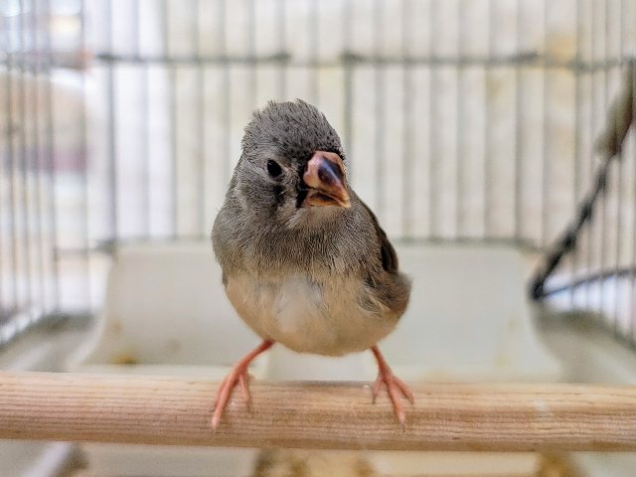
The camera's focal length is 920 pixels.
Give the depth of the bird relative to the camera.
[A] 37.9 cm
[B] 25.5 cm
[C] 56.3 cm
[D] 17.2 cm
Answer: [D]
